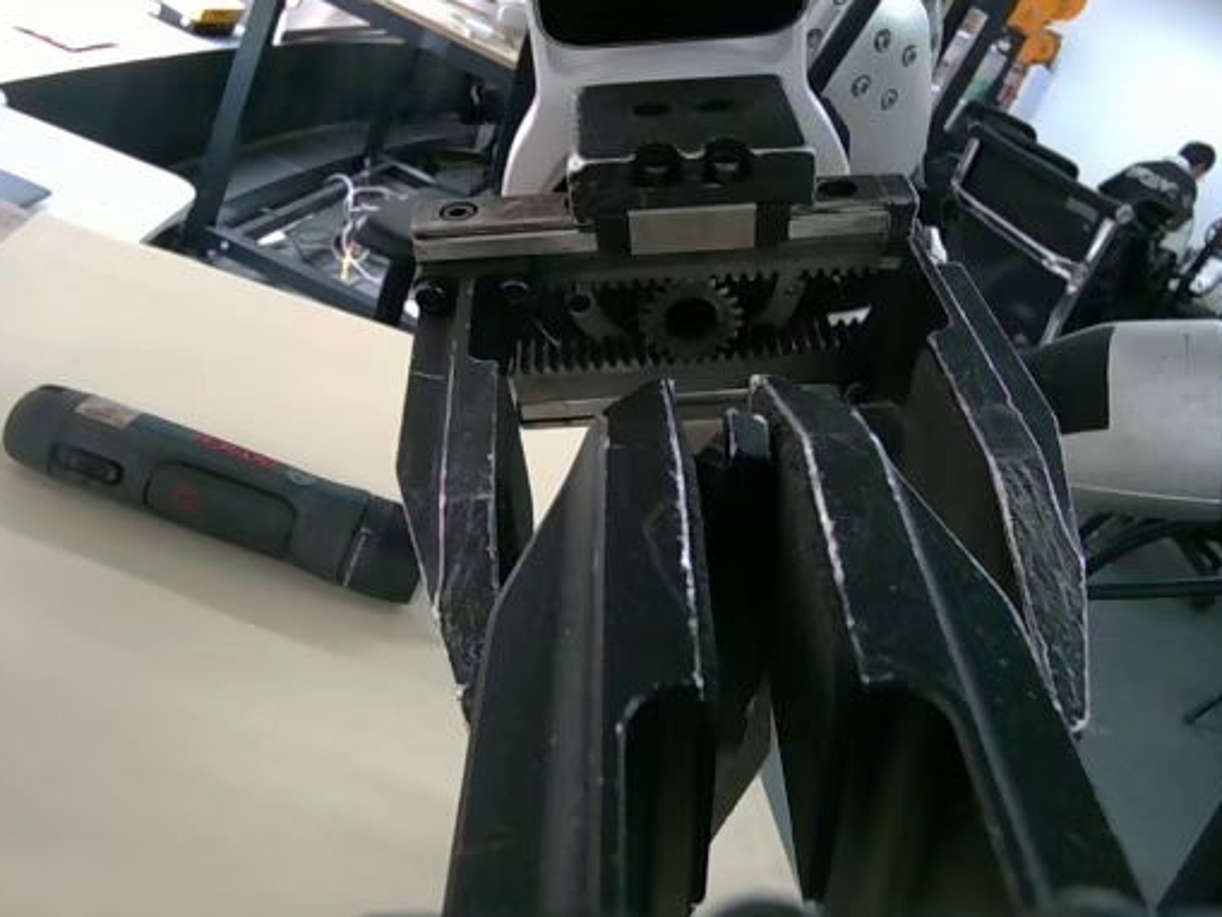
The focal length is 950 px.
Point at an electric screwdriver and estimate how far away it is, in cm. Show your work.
Pixel: (198, 481)
Endpoints: (201, 531), (233, 446)
Apparent span = √((233 − 201)² + (531 − 446)²) = 91 px
Actual span ≈ 3.6 cm
Distance from the camera = focal length × actual span ÷ apparent span = 950 × 3.6 ÷ 91 = 37.6 cm
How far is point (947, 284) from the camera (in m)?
0.133
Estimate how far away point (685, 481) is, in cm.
7.2
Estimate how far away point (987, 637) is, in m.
0.061
